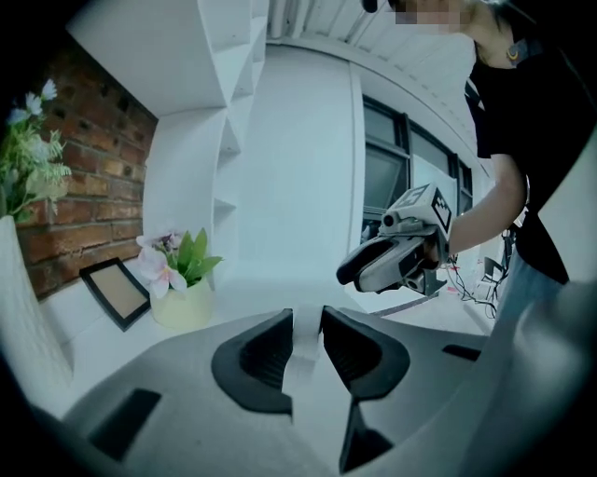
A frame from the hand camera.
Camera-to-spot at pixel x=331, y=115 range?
90.2 cm

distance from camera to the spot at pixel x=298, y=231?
93.9 cm

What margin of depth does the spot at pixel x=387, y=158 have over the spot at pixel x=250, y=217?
63.1 cm

